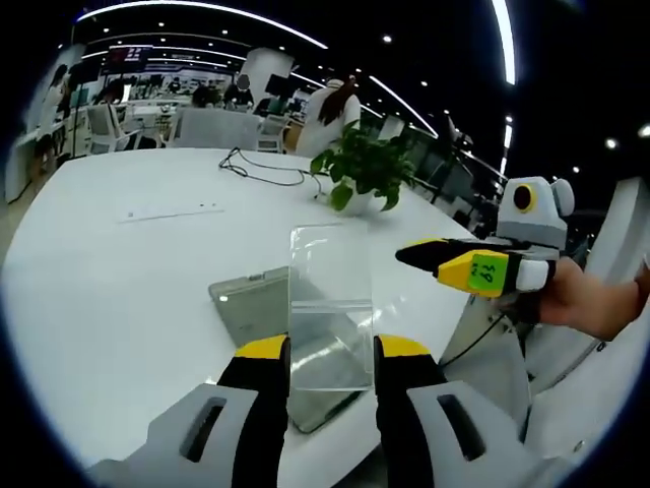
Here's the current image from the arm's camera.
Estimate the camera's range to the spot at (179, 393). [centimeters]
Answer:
The depth is 15.2 centimeters.
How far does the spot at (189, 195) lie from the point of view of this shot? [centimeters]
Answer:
Maybe 47.8 centimeters.
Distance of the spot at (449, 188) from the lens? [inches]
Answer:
It's 180.9 inches away.
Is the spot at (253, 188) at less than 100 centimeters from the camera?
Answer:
yes
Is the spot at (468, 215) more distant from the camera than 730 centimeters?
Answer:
no
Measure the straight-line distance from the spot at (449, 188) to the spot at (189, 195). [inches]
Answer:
~213.9 inches
